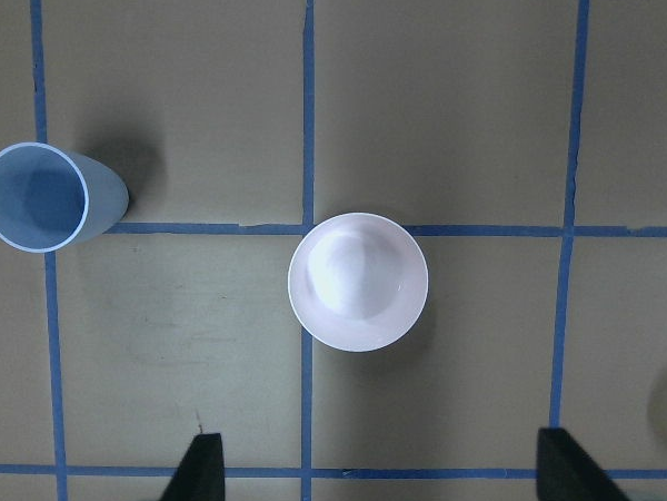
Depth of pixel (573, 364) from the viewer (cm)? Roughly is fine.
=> ~48 centimeters.
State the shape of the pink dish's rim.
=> Round
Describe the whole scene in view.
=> A pale pink dish sits on a grey-brown surface marked with a grid of blue lines. A blue cup is at the left edge of the view. Two dark gripper fingers show at the bottom.
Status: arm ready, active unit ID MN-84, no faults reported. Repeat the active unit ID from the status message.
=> MN-84
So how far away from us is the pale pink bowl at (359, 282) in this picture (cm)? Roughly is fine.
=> ~47 centimeters.
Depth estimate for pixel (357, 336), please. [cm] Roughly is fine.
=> ~45 centimeters.
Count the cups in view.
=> One
